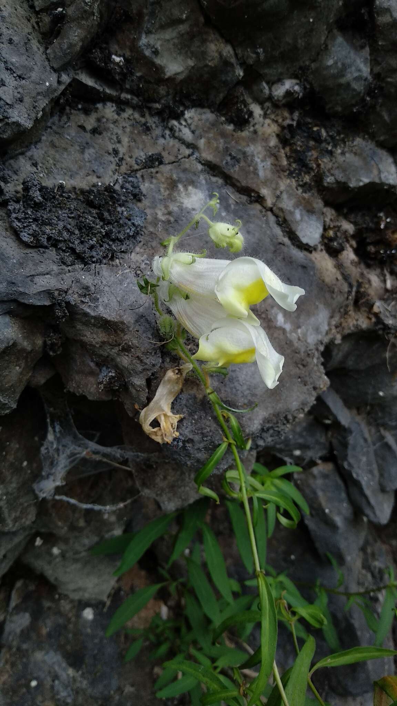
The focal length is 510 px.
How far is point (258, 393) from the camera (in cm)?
16.7
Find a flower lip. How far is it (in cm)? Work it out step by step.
Location: (252, 286)
Endpoints: (217, 282), (304, 293)
Apparent size = √((304 - 217)² + (293 - 282)²) = 88 px
True size ≈ 2.1 cm
Distance from the camera = focal length · true size / apparent size = 510 · 2.1 / 88 = 12.2 cm
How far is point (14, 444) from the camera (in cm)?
19.0
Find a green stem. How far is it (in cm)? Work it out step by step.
Location: (189, 226)
Endpoints: (166, 253), (217, 194)
Apparent size = √((217 - 166)² + (253 - 194)²) = 78 px
True size ≈ 2.1 cm
Distance from the camera = focal length · true size / apparent size = 510 · 2.1 / 78 = 13.7 cm
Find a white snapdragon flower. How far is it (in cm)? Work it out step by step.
Location: (227, 281)
Endpoints: (152, 265), (302, 293)
Apparent size = √((302 - 152)² + (293 - 265)²) = 153 px
True size ≈ 3.7 cm
Distance from the camera = focal length · true size / apparent size = 510 · 3.7 / 153 = 12.3 cm
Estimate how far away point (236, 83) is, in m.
0.177
